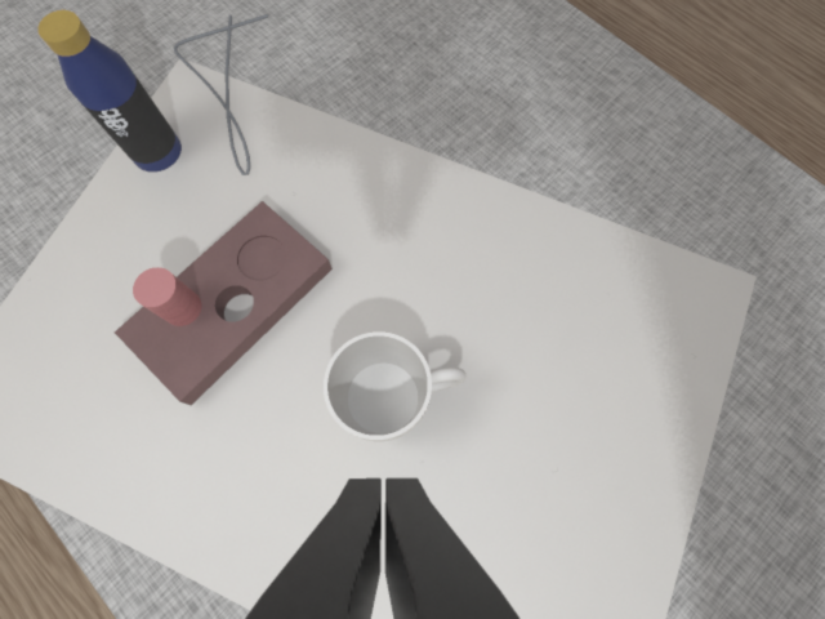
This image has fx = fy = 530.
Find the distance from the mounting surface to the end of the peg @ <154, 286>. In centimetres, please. 5.1
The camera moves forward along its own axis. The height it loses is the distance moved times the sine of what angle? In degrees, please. 72
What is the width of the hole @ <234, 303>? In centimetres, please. 3.3
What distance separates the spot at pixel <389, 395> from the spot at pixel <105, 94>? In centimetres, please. 33.3
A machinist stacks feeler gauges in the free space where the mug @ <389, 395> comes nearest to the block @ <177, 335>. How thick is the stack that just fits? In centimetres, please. 7.8
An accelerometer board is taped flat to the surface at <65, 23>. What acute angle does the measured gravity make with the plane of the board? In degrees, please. 90
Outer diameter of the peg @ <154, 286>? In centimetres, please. 3.2
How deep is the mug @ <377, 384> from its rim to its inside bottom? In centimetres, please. 6.6
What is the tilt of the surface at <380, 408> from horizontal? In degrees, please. 0
